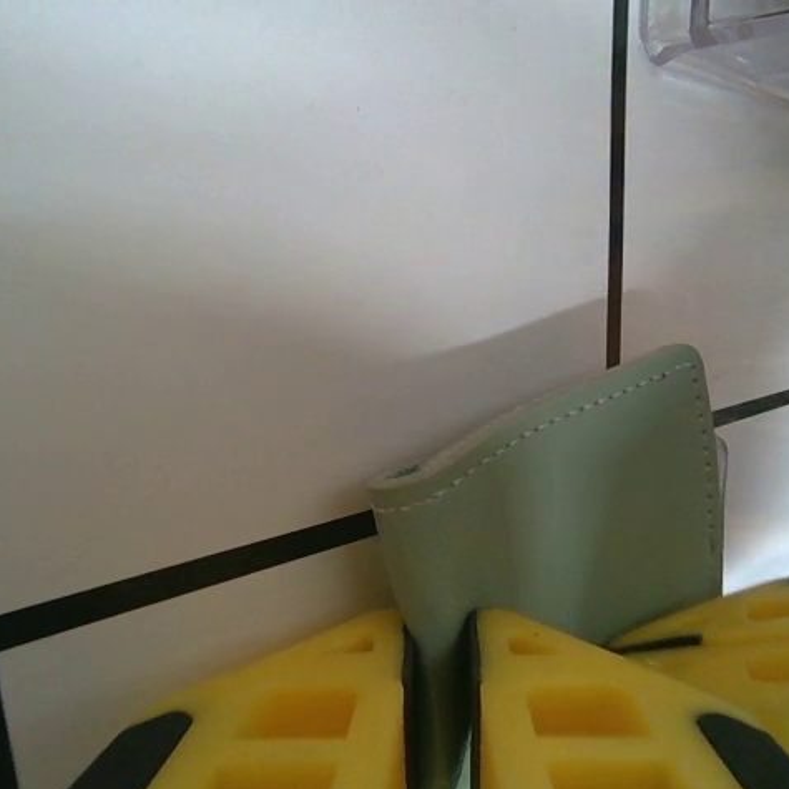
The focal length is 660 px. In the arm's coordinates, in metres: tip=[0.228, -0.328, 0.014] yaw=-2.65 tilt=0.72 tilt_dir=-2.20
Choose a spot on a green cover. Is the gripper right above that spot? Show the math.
Green cover: pixel (572, 515)
Where the gripper would land: (443, 641)
Error right in the image ≈ 0.019 m
Error up in the image ≈ 0.017 m
Image right, in the arm's axes = (cos(yaw), sin(yaw)) = (cos(-2.65), sin(-2.65)) = (-0.882, -0.472)
Image up, in the arm's axes = (-sin(yaw), cos(yaw)) = (0.472, -0.882)
Move = error right * image right + error up * image up = 0.019 * (-0.882, -0.472) + 0.017 * (0.472, -0.882) = (-0.009, -0.024) m
Target = tip + move = (0.228, -0.328) + (-0.009, -0.024) = (0.219, -0.352) m
Distance to move = sqrt((-0.009)^2 + (-0.024)^2) = 0.026 m
Lined up (within 0.02 m)? 0.026 >= 0.02, so no
